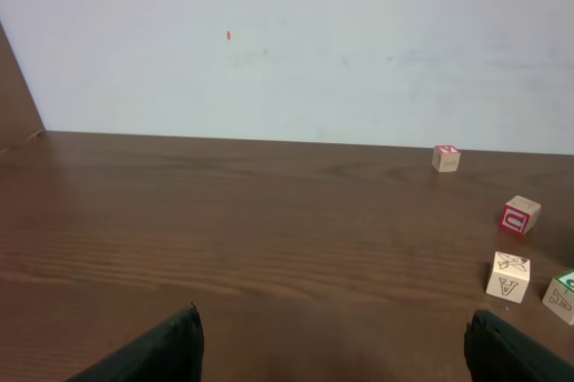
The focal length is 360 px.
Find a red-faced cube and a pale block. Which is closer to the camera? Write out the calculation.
Red-faced cube: pixel (522, 210), depth ≈ 39.0 cm
Pale block: pixel (509, 278), depth ≈ 30.9 cm
Compare the depths: 30.9 < 39.0
Closer: pale block
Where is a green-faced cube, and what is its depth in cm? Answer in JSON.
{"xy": [573, 294], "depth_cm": 29.1}
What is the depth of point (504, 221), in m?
0.411
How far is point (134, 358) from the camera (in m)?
0.066
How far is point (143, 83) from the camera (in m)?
0.580
